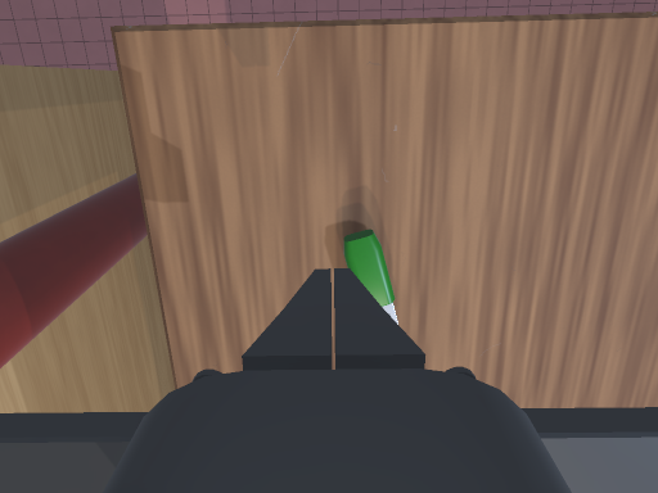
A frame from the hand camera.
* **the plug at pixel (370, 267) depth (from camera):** 16.5 cm
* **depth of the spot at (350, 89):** 15.3 cm
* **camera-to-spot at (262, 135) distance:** 15.7 cm
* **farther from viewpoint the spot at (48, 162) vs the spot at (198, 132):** the spot at (48, 162)
